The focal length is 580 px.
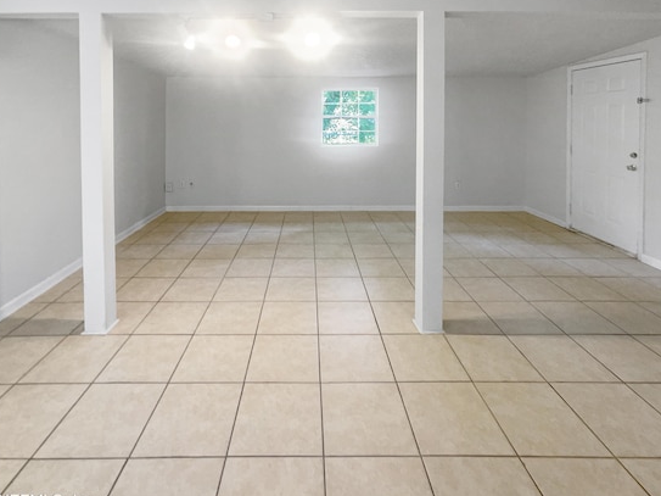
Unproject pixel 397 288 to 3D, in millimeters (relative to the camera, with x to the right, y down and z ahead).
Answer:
(540, 323, 4690)

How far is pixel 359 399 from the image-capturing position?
2709mm

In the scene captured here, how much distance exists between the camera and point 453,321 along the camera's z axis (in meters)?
3.84

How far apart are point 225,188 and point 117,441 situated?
7.01 m

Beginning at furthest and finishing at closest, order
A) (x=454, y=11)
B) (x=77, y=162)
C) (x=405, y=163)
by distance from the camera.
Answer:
(x=405, y=163), (x=77, y=162), (x=454, y=11)

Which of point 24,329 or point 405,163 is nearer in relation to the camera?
point 24,329

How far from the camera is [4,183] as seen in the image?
3879 millimetres

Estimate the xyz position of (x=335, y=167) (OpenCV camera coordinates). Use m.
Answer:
(0.08, -1.26, 9.08)

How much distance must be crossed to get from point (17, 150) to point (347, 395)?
2.96 m

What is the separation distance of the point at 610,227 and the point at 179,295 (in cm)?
461

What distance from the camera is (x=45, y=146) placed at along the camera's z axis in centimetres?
451

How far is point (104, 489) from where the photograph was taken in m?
2.00

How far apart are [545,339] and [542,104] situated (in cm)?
551

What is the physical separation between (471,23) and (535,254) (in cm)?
249

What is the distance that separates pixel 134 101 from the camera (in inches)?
281

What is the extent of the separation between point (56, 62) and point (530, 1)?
11.8ft

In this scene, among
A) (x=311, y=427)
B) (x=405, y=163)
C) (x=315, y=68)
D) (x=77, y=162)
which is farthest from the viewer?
(x=405, y=163)

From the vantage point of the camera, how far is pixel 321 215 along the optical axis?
28.7 feet

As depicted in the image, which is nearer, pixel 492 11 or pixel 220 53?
pixel 492 11

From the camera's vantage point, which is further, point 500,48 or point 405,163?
point 405,163

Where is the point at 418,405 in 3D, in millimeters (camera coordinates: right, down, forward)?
(397, 710, 2644)

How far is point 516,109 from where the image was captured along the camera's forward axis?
348 inches

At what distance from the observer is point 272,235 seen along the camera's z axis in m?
7.06
